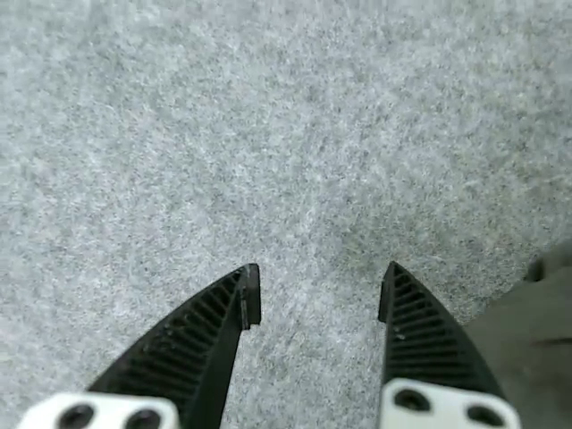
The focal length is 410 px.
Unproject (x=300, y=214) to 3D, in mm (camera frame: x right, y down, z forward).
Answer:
(11, 2, 177)

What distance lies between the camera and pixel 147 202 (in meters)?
0.181

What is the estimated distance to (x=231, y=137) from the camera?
176mm

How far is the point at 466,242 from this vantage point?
174mm

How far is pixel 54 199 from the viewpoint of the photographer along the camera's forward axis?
184mm

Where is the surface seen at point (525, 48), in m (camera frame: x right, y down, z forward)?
(0.101, -0.065, 0.164)

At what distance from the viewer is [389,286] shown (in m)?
0.117

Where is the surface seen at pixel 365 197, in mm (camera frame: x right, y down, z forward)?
(39, -5, 174)

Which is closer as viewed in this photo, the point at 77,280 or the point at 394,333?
the point at 394,333

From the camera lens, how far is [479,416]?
0.235 ft

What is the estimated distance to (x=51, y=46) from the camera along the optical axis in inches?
6.96

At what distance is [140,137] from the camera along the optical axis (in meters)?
0.178

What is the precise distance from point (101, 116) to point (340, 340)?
14.4 centimetres

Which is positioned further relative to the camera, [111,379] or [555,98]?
[555,98]

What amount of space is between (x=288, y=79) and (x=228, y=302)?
10.1cm

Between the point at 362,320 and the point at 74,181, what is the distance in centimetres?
14.2

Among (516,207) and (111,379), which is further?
(516,207)

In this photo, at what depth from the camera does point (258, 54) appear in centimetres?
17.1

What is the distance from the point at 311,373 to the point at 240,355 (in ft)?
0.108

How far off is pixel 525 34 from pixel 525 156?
49 millimetres

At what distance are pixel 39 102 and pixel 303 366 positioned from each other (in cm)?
16.6
